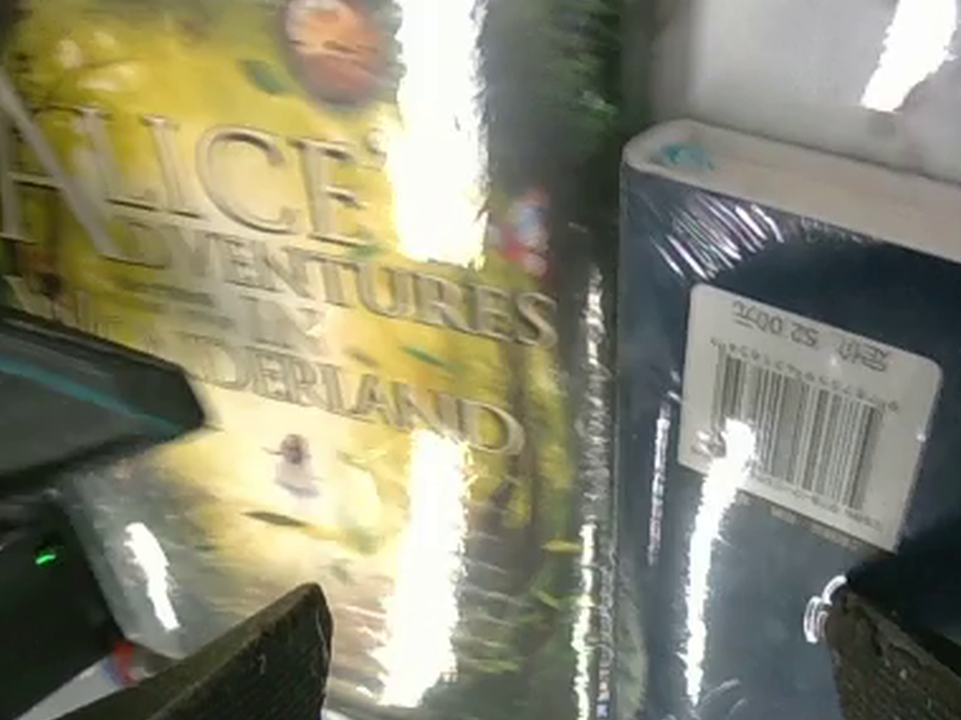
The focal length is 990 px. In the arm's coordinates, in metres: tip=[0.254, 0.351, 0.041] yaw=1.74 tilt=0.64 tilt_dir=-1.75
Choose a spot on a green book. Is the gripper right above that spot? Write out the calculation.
Green book: at (244, 241)
Where the gripper would land: (644, 539)
Error right in the image ≈ -0.081 m
Error up in the image ≈ 0.033 m
Image right, in the arm's axes = (cos(yaw), sin(yaw)) = (cos(1.74), sin(1.74)) = (-0.168, 0.986)
Image up, in the arm's axes = (-sin(yaw), cos(yaw)) = (-0.986, -0.168)
Move = error right × image right + error up × image up = -0.081 × (-0.168, 0.986) + 0.033 × (-0.986, -0.168) = (-0.019, -0.085) m
Goal = tip + move = (0.254, 0.351) + (-0.019, -0.085) = (0.235, 0.266) m
Length of the move = √((-0.019)² + (-0.085)²) = 0.087 m
Lined up (within 0.02 m)? 0.087 ≥ 0.02, so no
